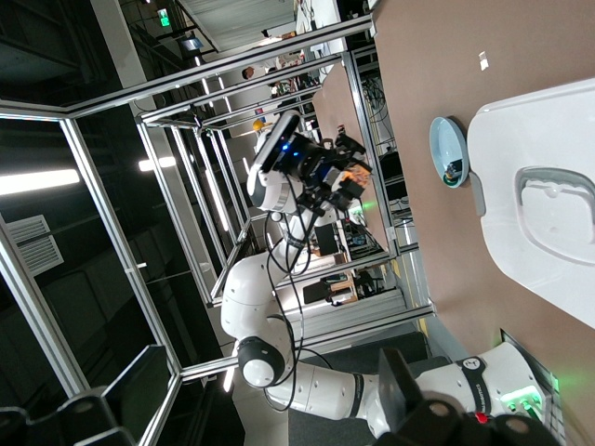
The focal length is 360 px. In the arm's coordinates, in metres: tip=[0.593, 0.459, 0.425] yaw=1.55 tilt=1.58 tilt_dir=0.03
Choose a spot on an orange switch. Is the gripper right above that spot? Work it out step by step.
Orange switch: at (350, 174)
Where the gripper would land: right of the image
Gap right in the image ≈ -0.040 m
Gap up in the image ≈ -0.428 m
Image right, in the arm's axes = (cos(yaw), sin(yaw)) = (cos(1.55), sin(1.55)) = (0.021, 1.000)
Image up, in the arm's axes = (-sin(yaw), cos(yaw)) = (-1.000, 0.021)
Move = gap right × image right + gap up × image up = -0.040 × (0.021, 1.000) + (-0.428) × (-1.000, 0.021) = (0.427, -0.049) m
New position = tip + move = (0.593, 0.459) + (0.427, -0.049) = (1.020, 0.410) m
Distance to move = √(0.427² + (-0.049)²) = 0.430 m
Lined up (within 0.02 m)? 0.430 ≥ 0.02, so no
